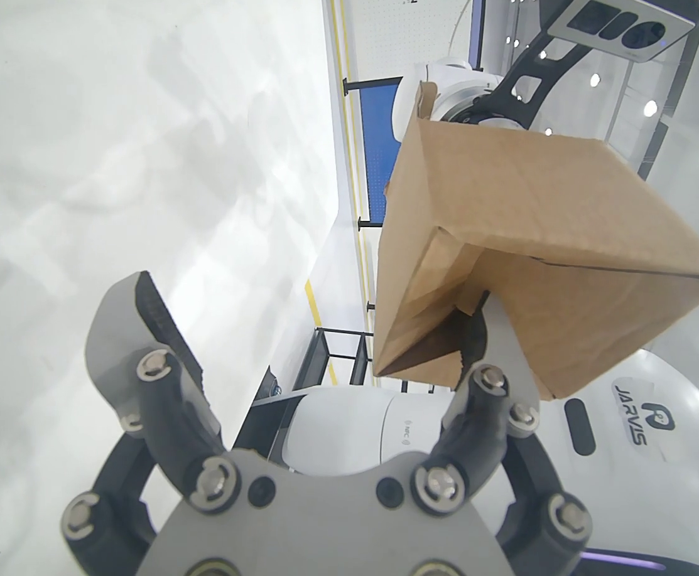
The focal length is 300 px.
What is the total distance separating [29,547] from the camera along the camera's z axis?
0.437 feet

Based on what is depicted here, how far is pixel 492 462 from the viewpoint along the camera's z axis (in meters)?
0.069

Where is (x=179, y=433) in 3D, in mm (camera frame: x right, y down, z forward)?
(-37, 32, 62)

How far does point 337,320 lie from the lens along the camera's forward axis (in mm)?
2960

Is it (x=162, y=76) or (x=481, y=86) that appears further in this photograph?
(x=481, y=86)

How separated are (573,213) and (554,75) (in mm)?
178

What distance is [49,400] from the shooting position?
14.8 cm

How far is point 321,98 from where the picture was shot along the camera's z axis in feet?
1.787

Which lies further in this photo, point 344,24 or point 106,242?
point 344,24

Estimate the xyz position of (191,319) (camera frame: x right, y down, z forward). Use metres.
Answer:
(-0.143, 0.028, 0.263)

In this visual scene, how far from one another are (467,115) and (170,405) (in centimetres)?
25.4

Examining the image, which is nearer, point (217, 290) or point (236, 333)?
point (217, 290)

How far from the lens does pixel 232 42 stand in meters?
0.277

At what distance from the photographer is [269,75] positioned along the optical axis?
0.355m

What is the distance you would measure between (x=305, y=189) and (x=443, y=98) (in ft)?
1.056

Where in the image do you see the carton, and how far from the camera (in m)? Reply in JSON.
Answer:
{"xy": [531, 240], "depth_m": 0.075}

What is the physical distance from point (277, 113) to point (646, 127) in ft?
16.787

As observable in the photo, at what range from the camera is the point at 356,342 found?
293.2 cm
